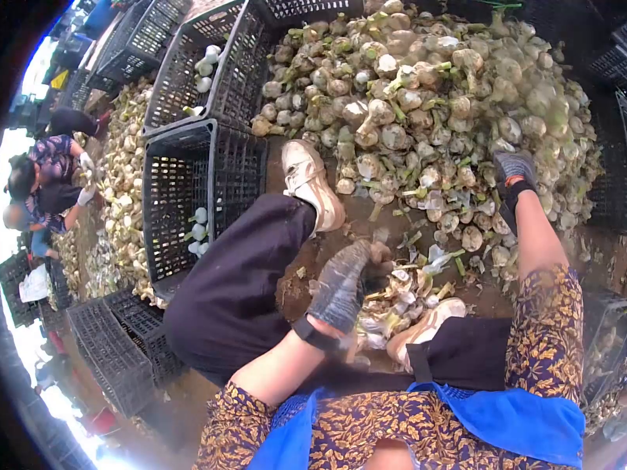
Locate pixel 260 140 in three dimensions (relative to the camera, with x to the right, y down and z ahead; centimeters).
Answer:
(-15.2, -25.8, 61.9)

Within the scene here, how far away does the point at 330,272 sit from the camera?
0.294 m

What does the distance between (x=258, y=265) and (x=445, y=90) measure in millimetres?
517

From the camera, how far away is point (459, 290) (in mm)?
548

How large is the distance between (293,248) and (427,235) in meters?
0.338

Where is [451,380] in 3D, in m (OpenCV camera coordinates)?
(0.222, 0.246, 0.301)

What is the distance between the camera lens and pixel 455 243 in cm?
53.7

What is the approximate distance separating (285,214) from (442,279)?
433 millimetres

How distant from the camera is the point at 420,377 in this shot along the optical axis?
315mm

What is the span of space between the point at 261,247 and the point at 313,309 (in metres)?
0.158

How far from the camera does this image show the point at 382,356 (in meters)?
0.645

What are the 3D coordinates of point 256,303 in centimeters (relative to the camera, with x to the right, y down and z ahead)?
(-8.8, 10.0, 34.7)

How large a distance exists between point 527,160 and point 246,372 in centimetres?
54.8

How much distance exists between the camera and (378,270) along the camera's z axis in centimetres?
32.4

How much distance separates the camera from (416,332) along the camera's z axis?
522mm

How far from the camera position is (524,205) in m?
0.241

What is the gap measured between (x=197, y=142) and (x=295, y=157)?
29.8cm

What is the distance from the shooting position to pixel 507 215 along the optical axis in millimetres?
302
